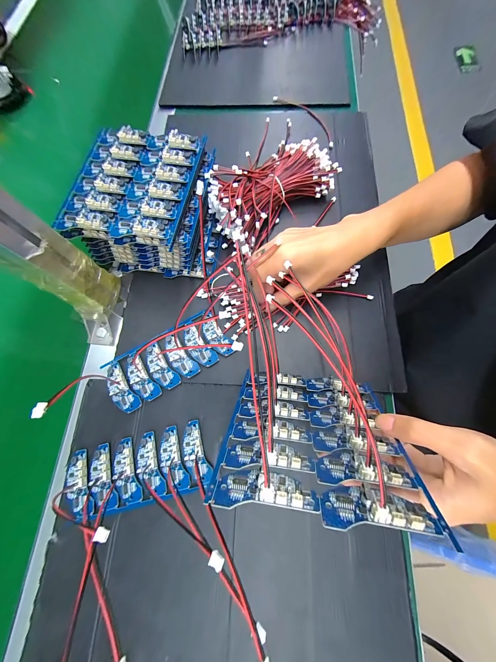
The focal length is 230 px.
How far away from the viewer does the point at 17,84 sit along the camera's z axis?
47.7cm

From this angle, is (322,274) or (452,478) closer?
(452,478)

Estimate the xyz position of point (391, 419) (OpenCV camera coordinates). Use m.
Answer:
(0.120, 0.074, 0.193)

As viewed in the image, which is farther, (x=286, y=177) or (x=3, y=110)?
(x=3, y=110)

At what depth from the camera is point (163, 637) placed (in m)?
0.214

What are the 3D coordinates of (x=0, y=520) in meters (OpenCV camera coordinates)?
(-1.001, 0.767, 0.933)

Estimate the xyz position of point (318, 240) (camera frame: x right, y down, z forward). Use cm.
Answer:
(7.5, -9.6, 24.5)

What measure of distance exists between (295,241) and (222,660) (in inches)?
15.94

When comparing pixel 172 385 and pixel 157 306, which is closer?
pixel 172 385

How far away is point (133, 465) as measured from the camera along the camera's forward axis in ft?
0.838

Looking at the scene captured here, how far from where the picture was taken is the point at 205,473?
249 millimetres

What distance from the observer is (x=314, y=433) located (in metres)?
0.192

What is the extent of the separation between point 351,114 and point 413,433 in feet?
1.738

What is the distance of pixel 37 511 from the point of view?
100.5 centimetres

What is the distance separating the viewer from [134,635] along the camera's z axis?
0.671 feet

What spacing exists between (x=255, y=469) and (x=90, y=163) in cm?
37.6

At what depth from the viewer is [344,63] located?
539 mm

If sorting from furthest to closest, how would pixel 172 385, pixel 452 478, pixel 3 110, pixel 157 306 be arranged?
pixel 3 110
pixel 157 306
pixel 172 385
pixel 452 478

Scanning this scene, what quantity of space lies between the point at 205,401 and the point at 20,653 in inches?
10.82

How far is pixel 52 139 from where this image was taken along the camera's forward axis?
70.4cm

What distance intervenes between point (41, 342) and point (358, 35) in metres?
1.154

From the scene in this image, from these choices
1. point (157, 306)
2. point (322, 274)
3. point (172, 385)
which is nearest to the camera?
point (322, 274)

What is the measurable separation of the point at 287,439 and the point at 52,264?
0.259 meters
